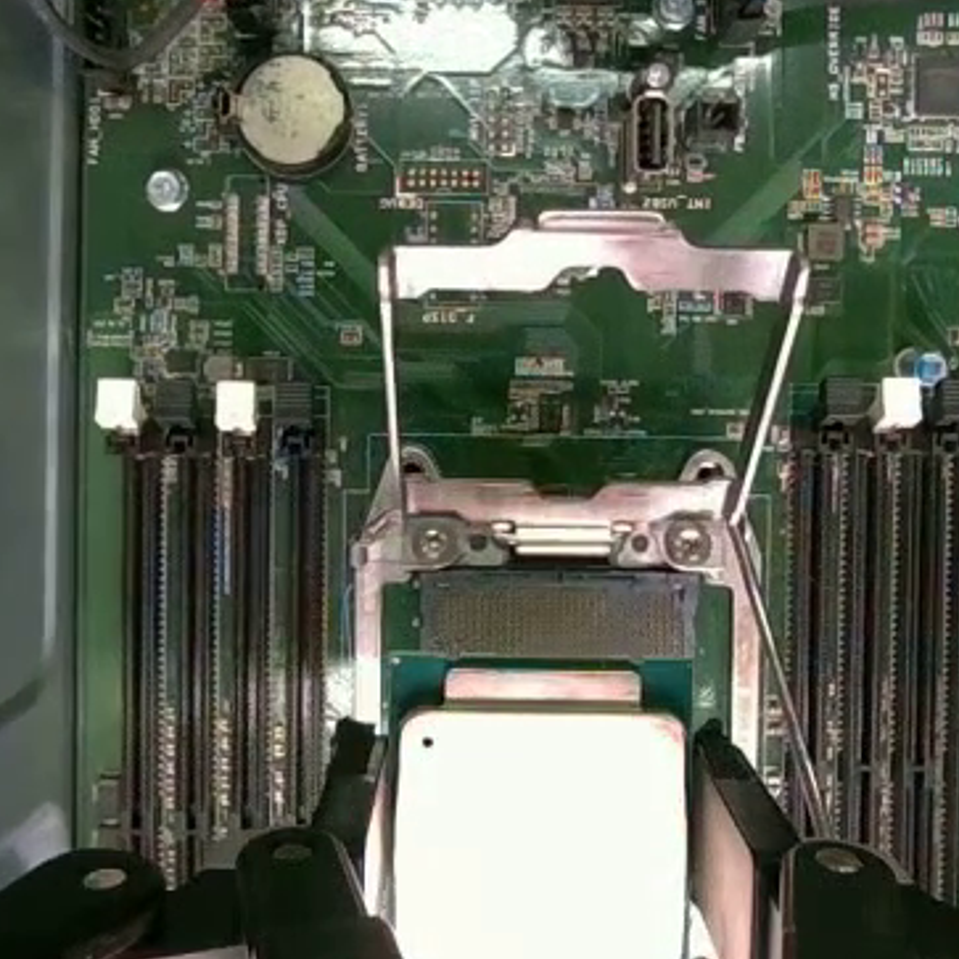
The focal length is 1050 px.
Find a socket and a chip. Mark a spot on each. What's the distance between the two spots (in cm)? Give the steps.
Socket: pixel (548, 611), depth ≈ 15.1 cm
Chip: pixel (534, 862), depth ≈ 14.5 cm
Difference across the image ≈ 3.4 cm
Depth difference = 15.1 − 14.5 = 0.6 cm
Distance = √(difference across the image² + depth difference²) = √(3.4² + 0.6²) = 3.5 cm
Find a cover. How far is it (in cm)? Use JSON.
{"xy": [587, 236], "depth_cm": 14.6}
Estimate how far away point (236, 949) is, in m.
0.10
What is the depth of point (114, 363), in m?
0.20
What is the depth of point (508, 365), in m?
0.20
